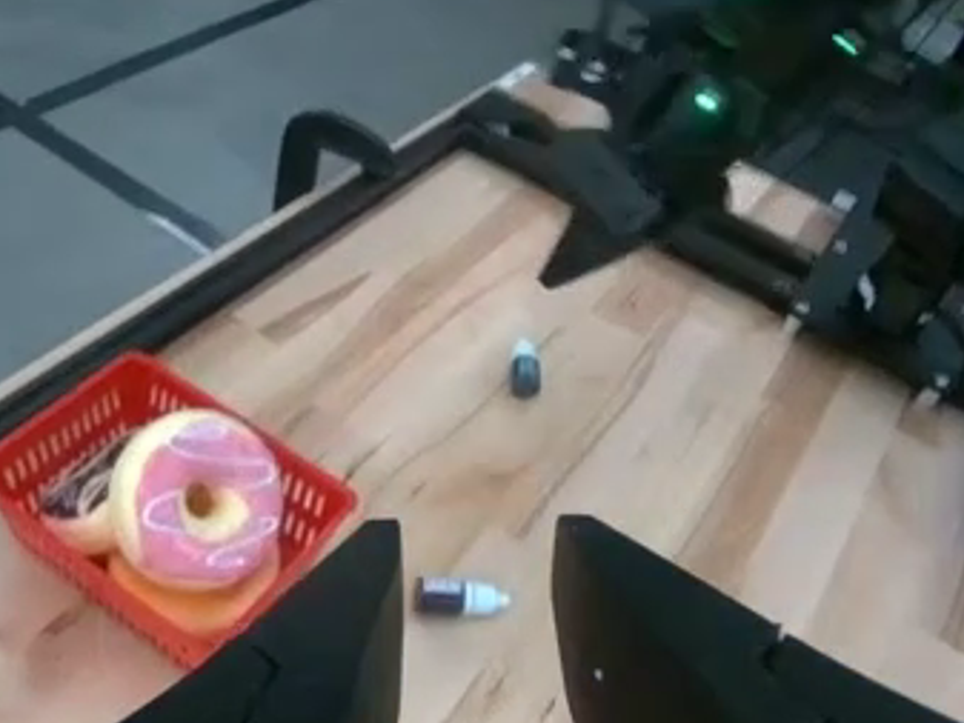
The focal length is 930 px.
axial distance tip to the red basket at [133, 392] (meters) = 0.37
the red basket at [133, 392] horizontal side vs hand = left
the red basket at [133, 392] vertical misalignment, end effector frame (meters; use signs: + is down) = 0.11
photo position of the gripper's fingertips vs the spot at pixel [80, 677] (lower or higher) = higher
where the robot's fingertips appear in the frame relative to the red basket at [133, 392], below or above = below
